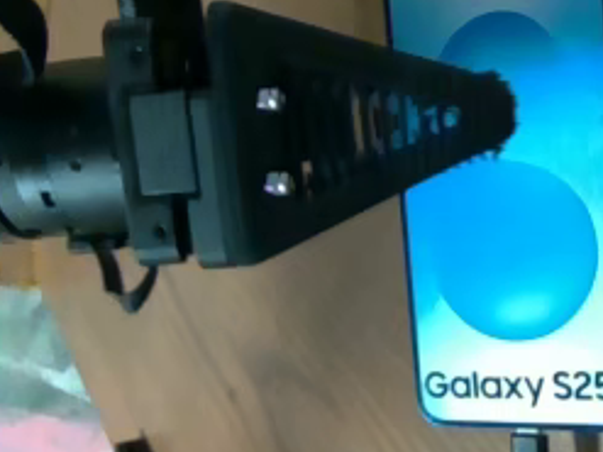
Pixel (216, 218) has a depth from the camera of 7.9 in.
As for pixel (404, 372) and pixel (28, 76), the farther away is pixel (404, 372).
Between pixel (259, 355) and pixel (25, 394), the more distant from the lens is pixel (25, 394).
